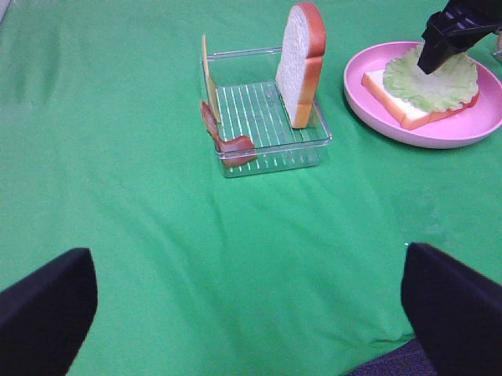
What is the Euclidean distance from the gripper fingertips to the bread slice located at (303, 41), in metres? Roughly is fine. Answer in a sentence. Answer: The distance separating the bread slice located at (303, 41) from the fingertips is 0.37 metres.
